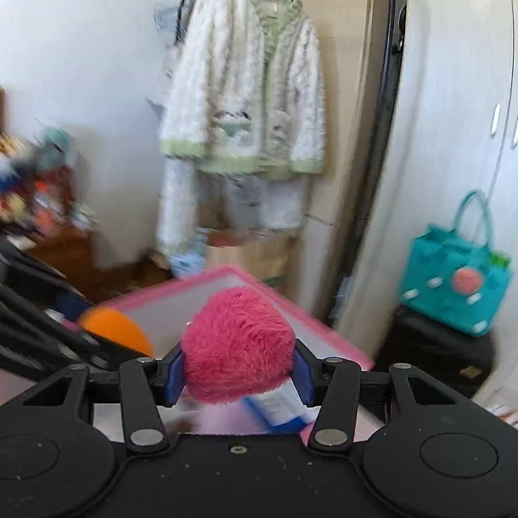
- Which would the camera see as farther away: the fuzzy pink puff or the teal bag?
Options: the teal bag | the fuzzy pink puff
- the teal bag
- In the real world, how wide is the fuzzy pink puff?
Options: 3.1 cm | 4.7 cm
- 4.7 cm
- Let me check the distance from the teal bag at (455, 280) to the fuzzy pink puff at (238, 342).
Options: 34.6 cm | 75.5 cm
- 75.5 cm
